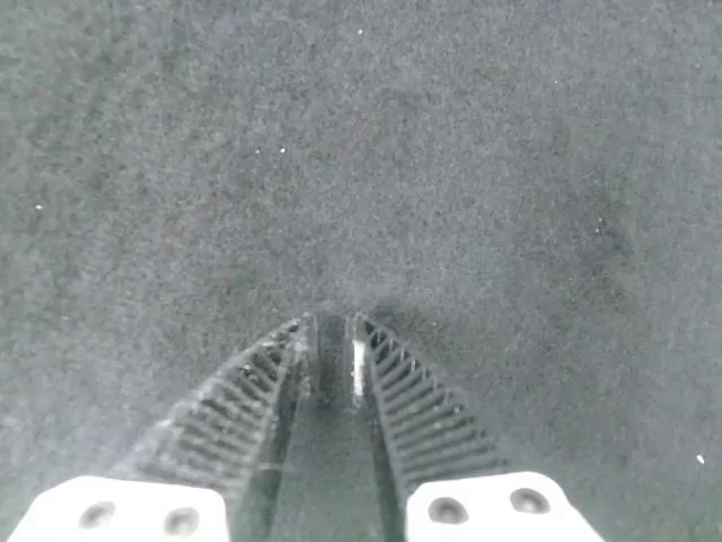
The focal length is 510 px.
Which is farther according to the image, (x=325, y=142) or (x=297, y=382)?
(x=325, y=142)

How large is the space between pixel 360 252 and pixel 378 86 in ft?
0.149

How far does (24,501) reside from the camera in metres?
0.120

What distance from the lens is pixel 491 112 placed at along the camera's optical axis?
0.479ft

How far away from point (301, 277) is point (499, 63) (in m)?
0.083

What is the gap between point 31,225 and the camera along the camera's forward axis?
122 mm

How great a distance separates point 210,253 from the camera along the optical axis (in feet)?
0.426

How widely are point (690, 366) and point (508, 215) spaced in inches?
2.93

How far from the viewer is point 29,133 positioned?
0.123 metres

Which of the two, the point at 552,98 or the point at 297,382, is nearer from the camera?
the point at 297,382

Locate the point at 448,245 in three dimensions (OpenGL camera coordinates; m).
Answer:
(0.026, 0.005, -0.142)

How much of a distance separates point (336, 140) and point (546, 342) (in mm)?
82

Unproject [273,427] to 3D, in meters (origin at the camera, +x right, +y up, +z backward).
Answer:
(-0.015, -0.030, -0.095)

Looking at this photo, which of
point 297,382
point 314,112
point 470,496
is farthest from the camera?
point 314,112

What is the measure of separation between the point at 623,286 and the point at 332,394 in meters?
0.092

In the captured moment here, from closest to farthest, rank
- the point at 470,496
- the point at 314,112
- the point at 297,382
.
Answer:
the point at 470,496 → the point at 297,382 → the point at 314,112

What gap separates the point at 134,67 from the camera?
12.8 centimetres

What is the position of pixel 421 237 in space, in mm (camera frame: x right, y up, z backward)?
(18, 7, -141)

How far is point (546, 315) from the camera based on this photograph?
14.7 centimetres

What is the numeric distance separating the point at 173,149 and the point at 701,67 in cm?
16.1

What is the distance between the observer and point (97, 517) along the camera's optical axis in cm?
7.3

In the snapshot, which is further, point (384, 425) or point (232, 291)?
point (232, 291)

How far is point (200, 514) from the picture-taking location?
0.237 feet
